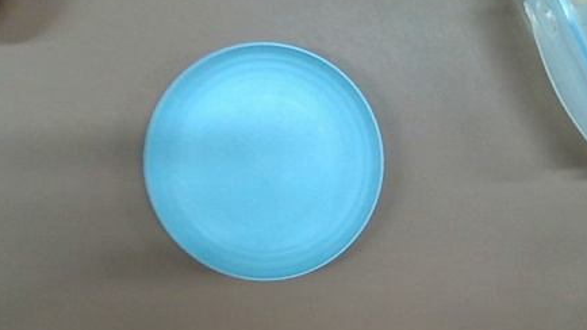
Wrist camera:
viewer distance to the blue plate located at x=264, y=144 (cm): 45.5
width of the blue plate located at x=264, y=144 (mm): 206
